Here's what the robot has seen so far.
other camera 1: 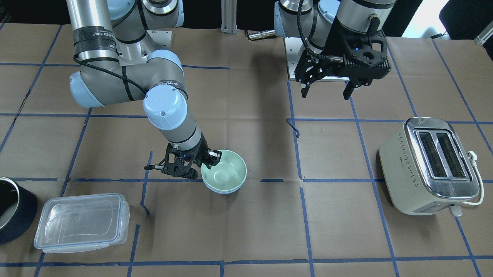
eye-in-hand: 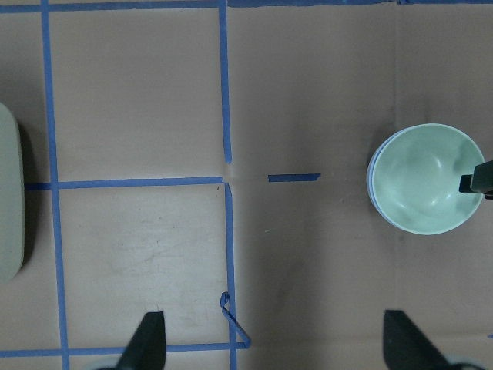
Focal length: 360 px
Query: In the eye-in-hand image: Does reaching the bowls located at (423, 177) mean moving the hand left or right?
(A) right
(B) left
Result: A
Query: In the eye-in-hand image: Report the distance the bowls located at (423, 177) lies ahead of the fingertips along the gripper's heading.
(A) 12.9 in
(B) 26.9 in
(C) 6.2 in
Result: A
